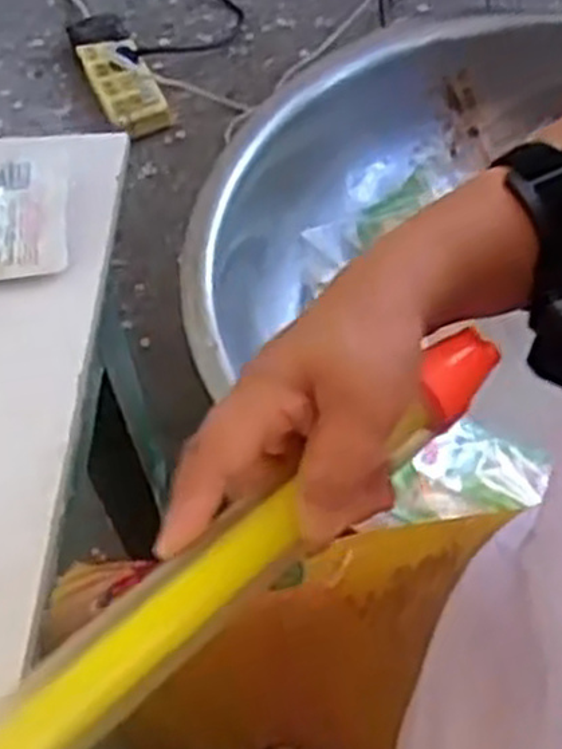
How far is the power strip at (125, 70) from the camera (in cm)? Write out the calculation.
Endpoints: (91, 16), (149, 136)
True size: about 17.4 cm
Size in pixels = sqrt((149 - 91)^2 + (136 - 16)^2) = 133 px
Focal length: about 1060 px
Depth = focal length * true size / size in pixels = 1060 * 17.4 / 133 = 138.7 cm
